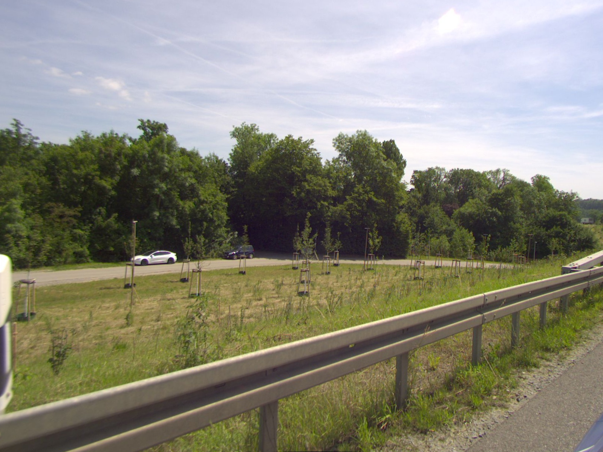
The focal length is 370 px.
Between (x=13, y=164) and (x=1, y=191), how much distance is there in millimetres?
12343

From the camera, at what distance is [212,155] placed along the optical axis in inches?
2483

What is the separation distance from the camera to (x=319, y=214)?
59711mm

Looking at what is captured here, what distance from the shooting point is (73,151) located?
127 feet

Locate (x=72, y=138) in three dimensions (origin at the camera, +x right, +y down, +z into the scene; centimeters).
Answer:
(-2373, -876, 4000)

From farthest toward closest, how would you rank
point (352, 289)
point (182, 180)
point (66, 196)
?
point (182, 180), point (66, 196), point (352, 289)

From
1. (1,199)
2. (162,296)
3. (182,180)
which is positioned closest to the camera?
(162,296)

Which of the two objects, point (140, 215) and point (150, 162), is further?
point (140, 215)

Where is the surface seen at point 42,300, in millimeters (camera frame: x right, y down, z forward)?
(-16508, 4579, 24819)

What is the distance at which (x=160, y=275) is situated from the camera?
3476cm

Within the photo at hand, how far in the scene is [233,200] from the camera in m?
62.4

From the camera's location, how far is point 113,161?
40.9 metres

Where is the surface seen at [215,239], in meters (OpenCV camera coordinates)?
(-11.51, 1.79, 50.89)

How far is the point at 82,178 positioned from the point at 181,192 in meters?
12.2

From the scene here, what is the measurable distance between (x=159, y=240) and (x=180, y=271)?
1012 cm

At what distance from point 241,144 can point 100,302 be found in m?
43.2

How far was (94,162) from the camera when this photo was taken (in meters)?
43.7

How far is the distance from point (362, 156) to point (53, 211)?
137ft

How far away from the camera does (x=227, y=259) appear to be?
155 feet

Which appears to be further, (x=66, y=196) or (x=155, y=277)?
(x=66, y=196)

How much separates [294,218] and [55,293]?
115ft

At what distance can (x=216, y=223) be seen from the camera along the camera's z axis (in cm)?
4575
